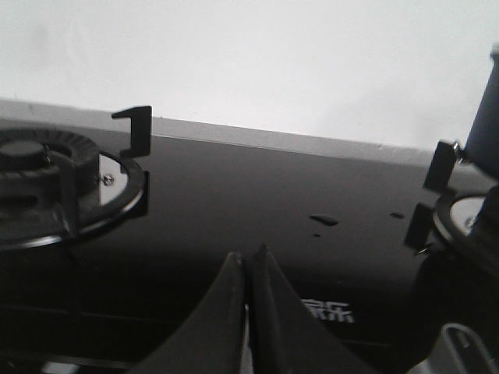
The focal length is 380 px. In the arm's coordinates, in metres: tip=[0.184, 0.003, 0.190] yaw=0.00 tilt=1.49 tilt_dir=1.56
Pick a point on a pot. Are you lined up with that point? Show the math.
Pot: at (487, 125)
Where the gripper would land if lowered straight down: below the picture
Gap right in the picture ≈ 0.178 m
Gap up in the picture ≈ 0.183 m
Picture right, in the arm's axes = (cos(yaw), sin(yaw)) = (cos(0.00), sin(0.00)) = (1.000, 0.000)
Picture up, in the arm's axes = (-sin(yaw), cos(yaw)) = (0.000, 1.000)
Move = gap right × picture right + gap up × picture up = 0.178 × (1.000, 0.000) + 0.183 × (0.000, 1.000) = (0.178, 0.183) m
Target = tip + move = (0.184, 0.003) + (0.178, 0.183) = (0.362, 0.186) m
Distance to move = √(0.178² + 0.183²) = 0.255 m
Lined up (within 0.02 m)? 0.255 ≥ 0.02, so no
